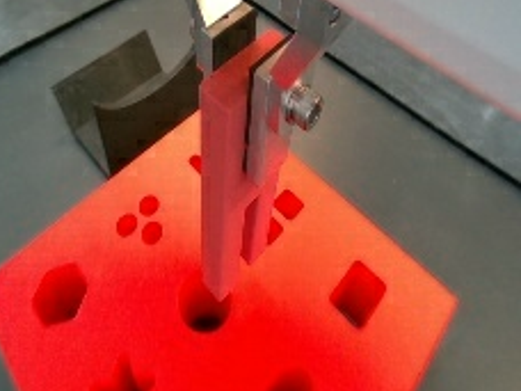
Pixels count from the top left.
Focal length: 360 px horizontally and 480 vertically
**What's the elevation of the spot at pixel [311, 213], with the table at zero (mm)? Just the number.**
51

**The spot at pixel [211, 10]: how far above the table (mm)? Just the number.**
198

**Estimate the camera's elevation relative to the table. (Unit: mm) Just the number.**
258

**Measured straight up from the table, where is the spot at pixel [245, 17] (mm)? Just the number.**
194

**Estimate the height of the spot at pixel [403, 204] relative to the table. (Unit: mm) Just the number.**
0

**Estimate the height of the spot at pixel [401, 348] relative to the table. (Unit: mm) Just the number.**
50

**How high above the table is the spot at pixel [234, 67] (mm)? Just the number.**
186

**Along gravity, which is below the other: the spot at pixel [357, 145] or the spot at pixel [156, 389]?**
spot at pixel [357, 145]

